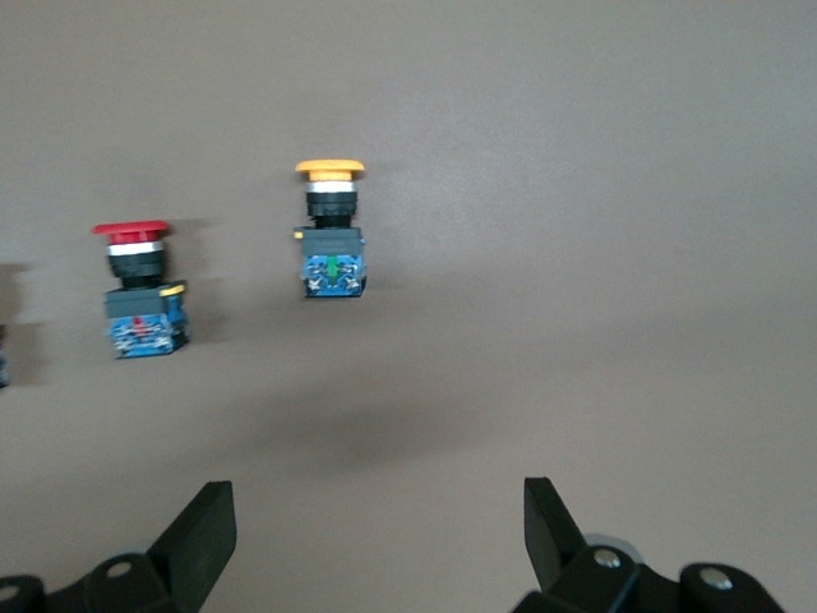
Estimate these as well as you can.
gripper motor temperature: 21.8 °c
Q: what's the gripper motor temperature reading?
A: 21.8 °c
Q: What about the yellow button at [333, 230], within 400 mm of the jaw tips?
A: Yep
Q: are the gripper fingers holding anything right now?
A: no, there's nothing between them.
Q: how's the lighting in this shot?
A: a bit dim, with soft shadows
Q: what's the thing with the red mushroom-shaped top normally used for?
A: pressing to stop a machine
